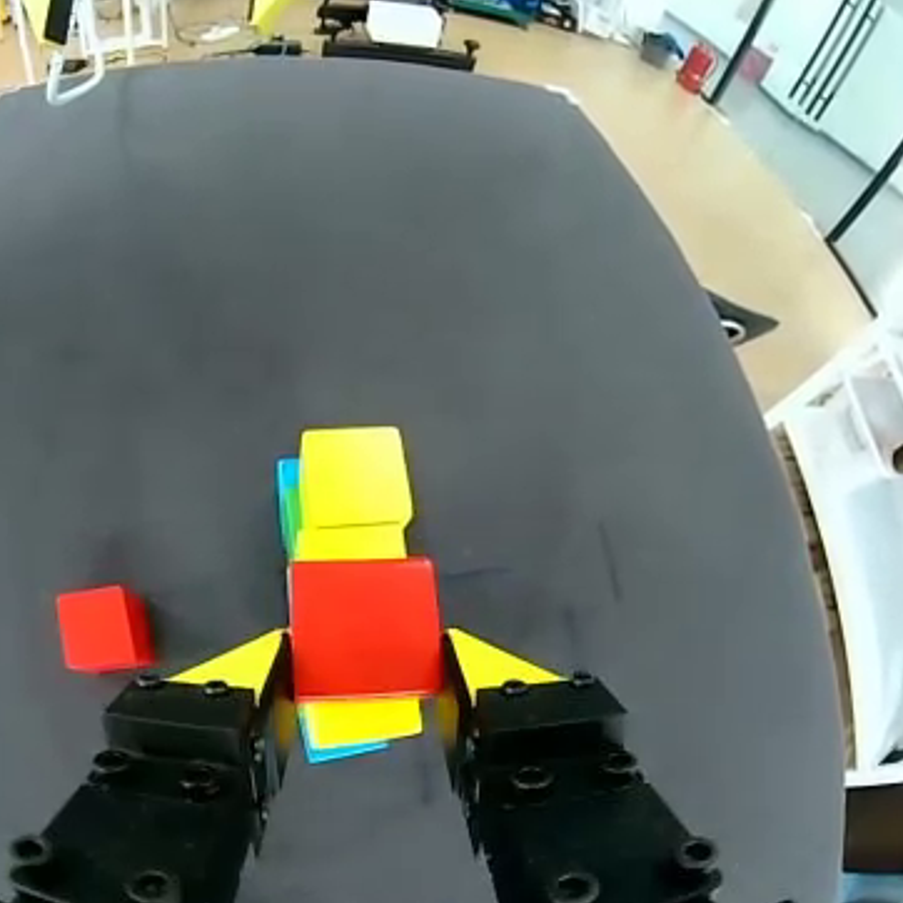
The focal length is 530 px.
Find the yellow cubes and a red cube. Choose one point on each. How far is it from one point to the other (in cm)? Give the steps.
Yellow cubes: pixel (357, 477), depth: about 15.3 cm
Red cube: pixel (362, 627), depth: about 10.9 cm
Difference in the image plane: about 3.0 cm
Depth difference = 15.3 - 10.9 = 4.4 cm
Distance = sqrt(difference in the image plane^2 + depth difference^2) = sqrt(3.0^2 + 4.4^2) = 5.3 cm
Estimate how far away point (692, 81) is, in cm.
295.5
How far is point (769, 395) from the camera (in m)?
1.488
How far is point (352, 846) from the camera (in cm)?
17.2
